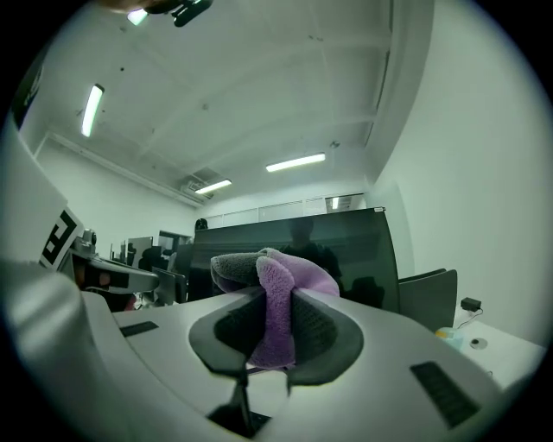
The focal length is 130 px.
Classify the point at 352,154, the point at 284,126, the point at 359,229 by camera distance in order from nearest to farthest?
the point at 359,229 < the point at 284,126 < the point at 352,154

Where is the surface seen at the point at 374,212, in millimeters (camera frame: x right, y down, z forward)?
(245, -28, 303)

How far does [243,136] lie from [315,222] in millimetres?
3177

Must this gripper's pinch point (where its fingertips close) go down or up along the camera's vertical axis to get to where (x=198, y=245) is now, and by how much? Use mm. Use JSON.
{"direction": "down", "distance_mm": 29}

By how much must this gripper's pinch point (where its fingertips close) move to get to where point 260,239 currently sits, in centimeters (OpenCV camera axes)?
(-5.1, -0.7, 25.8)

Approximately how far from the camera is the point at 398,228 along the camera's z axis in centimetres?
184.3

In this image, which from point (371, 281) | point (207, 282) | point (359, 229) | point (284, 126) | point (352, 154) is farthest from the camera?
point (352, 154)

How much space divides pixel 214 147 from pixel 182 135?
0.800 meters

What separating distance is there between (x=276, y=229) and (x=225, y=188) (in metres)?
4.360

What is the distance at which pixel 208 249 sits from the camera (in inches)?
16.10

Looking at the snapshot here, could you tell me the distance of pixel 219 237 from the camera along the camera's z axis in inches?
16.14

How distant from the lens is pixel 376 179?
271.1cm

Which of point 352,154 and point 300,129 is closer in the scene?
point 300,129

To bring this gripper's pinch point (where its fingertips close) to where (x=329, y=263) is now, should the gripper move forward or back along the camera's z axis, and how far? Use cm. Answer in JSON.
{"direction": "forward", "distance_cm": 18.6}

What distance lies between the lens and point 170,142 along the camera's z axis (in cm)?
225.1

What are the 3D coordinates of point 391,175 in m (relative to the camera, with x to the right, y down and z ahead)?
(2.035, -0.879, 1.919)

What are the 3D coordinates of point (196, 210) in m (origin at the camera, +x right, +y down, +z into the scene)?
(-3.188, -0.496, 4.457)

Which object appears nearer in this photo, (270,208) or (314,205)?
(314,205)

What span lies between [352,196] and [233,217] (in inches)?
130.56

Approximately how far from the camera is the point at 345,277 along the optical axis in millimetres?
272

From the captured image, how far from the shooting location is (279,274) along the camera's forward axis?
9.3 centimetres

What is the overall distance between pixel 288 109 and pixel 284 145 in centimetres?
92.1

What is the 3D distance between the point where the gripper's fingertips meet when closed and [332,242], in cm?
24.1

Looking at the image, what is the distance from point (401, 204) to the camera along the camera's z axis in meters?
1.727

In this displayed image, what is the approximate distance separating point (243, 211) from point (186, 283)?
3191mm

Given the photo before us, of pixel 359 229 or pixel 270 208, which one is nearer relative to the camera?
pixel 359 229

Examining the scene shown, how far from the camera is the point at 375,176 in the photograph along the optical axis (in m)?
2.731
